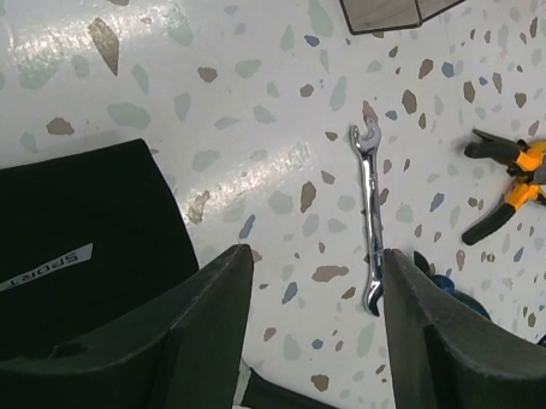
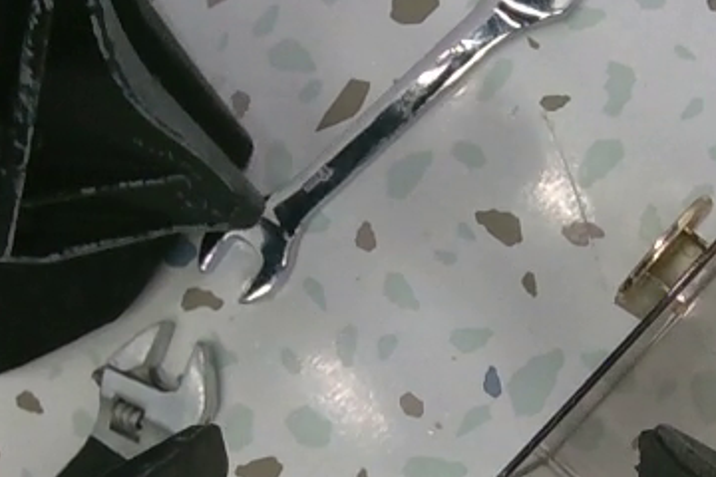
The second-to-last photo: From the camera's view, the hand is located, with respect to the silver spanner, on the left.
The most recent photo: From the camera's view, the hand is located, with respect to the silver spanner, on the right.
